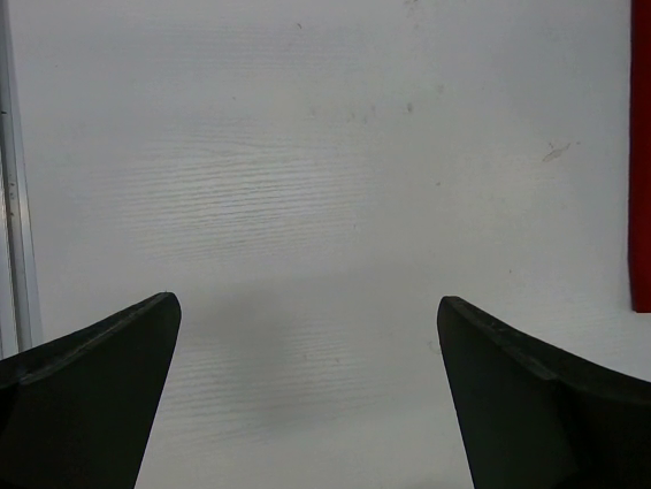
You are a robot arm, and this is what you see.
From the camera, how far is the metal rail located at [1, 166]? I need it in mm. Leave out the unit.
311
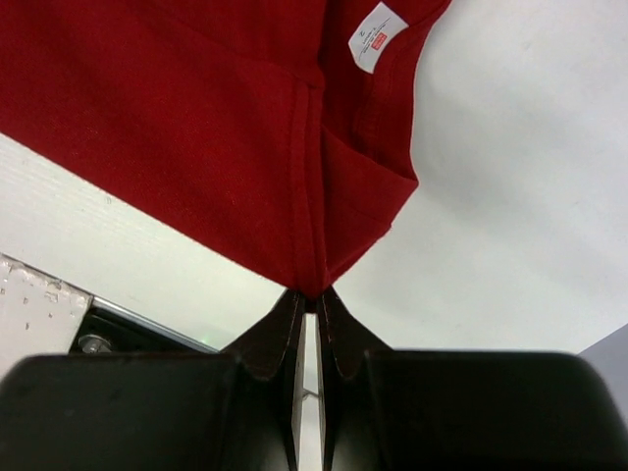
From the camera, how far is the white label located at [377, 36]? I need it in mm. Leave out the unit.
179
